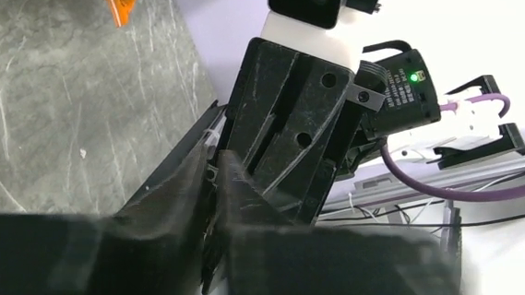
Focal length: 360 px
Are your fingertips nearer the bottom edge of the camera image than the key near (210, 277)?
No.
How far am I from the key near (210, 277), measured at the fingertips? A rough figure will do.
It's 0.05 meters.
